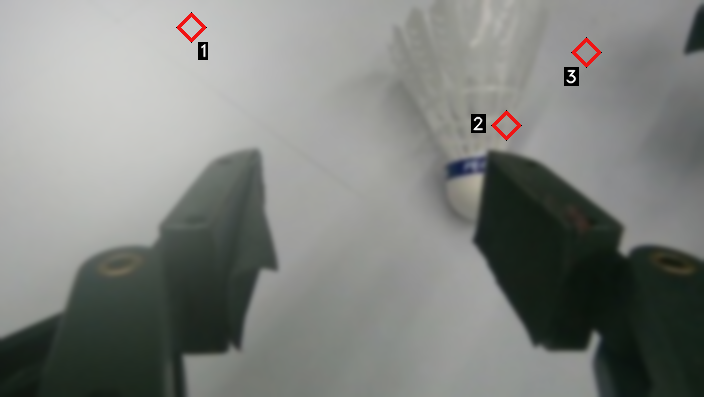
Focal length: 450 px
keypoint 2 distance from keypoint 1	147 mm
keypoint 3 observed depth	237 mm
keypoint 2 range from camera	169 mm
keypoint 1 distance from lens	206 mm
